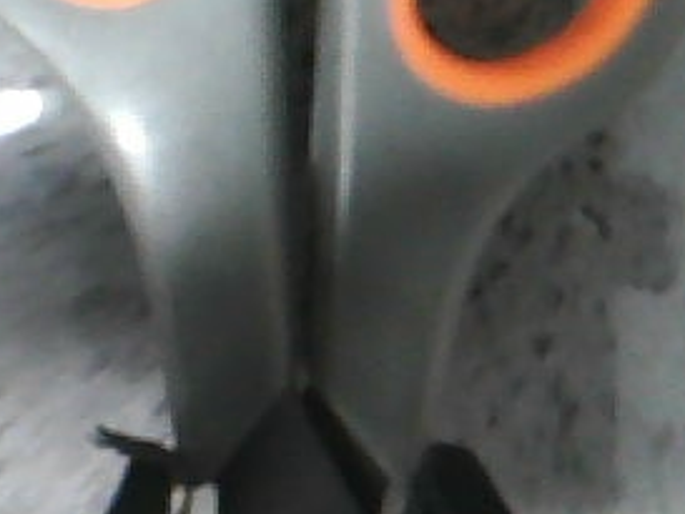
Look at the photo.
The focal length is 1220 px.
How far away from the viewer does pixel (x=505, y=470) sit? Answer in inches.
Estimated at 5.7in.

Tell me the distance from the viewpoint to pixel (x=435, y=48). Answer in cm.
10.8cm, roughly.

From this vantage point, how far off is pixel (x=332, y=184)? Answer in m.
Somewhere near 0.109m.

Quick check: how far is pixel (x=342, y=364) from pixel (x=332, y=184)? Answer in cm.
roughly 1.6cm

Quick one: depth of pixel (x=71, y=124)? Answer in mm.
About 128mm.

